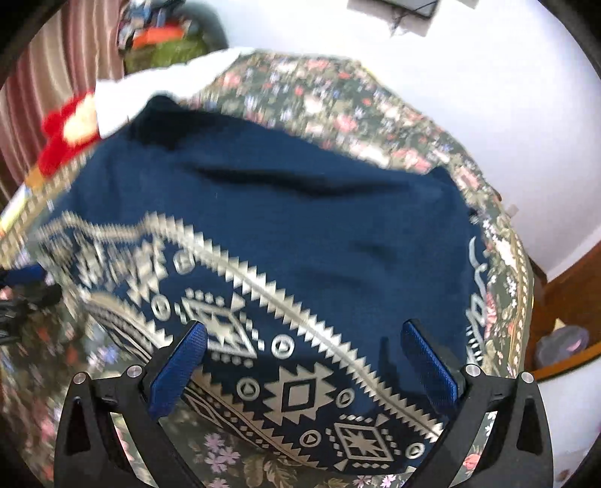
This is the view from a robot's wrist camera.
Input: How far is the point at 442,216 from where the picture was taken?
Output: The point at 442,216 sits 6.5 inches from the camera.
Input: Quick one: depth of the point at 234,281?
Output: Relative to the camera, the point at 234,281 sits at a depth of 4.7 inches.
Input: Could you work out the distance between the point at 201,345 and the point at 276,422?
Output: The point at 201,345 and the point at 276,422 are 2.2 inches apart.
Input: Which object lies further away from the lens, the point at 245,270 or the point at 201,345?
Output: Between the point at 245,270 and the point at 201,345, the greater distance from the camera belongs to the point at 245,270.
